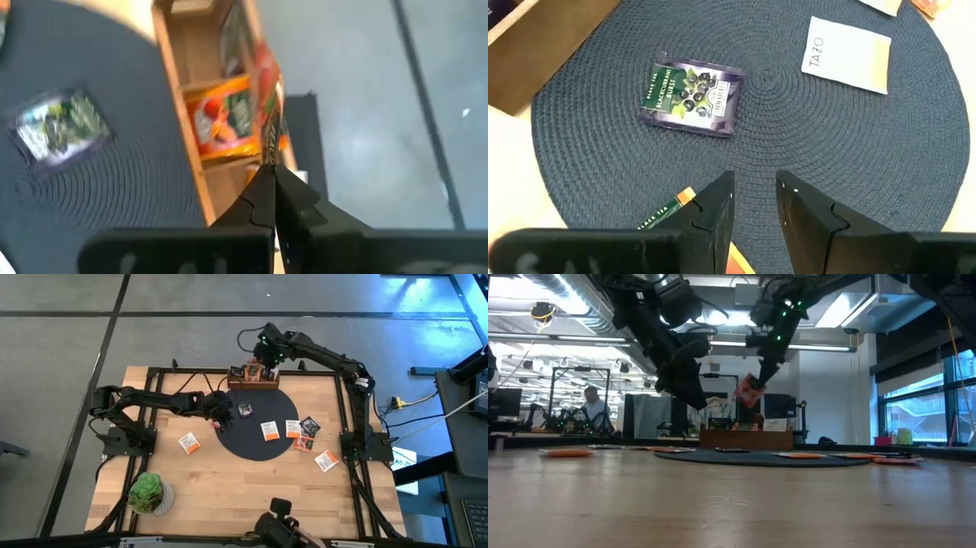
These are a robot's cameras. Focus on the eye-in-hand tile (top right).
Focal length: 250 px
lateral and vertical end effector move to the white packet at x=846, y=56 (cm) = 9.7 to the right / 5.0 up
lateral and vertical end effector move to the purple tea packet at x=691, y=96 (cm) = 4.7 to the left / 1.8 up
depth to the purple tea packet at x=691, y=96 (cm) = 20.9
